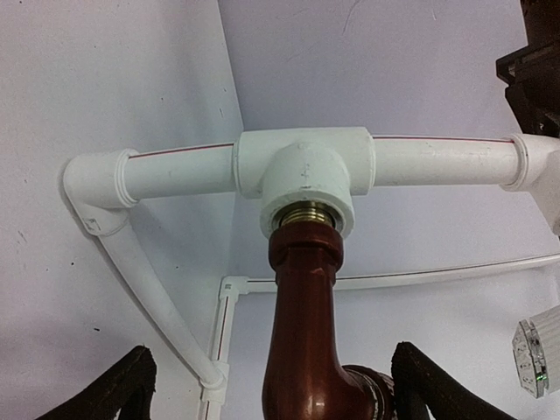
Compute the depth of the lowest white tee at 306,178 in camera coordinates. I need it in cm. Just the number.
11.0
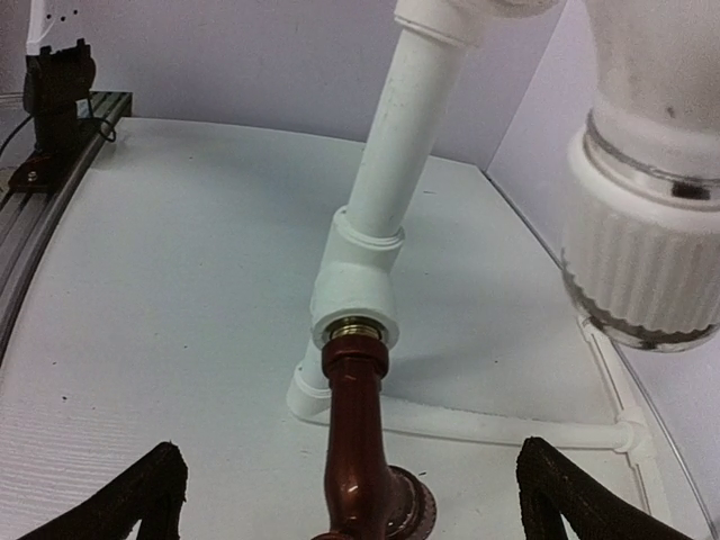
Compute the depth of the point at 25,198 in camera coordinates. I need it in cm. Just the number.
33.7
